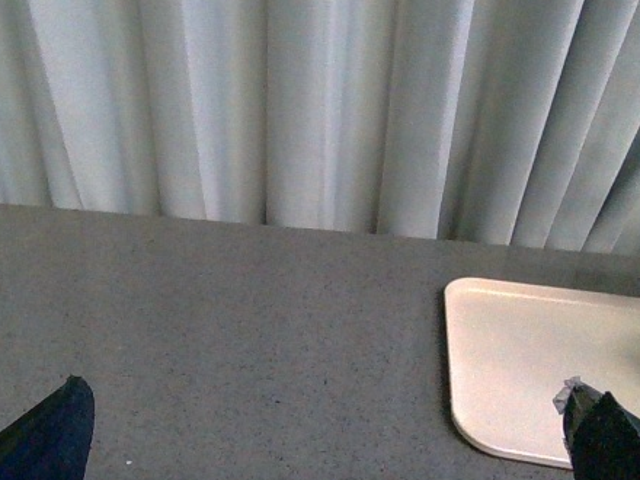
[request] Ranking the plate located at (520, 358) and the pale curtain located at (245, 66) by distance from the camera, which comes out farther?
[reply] The pale curtain is further away.
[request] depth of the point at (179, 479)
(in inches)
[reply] The point at (179, 479) sits about 14.2 inches away.
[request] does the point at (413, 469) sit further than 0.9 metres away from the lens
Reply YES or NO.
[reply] NO.
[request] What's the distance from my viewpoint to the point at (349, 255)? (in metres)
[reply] 0.654 metres or so.
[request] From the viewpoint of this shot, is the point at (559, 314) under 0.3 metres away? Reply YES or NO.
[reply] NO.
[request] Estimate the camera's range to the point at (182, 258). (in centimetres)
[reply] That's 62.3 centimetres.
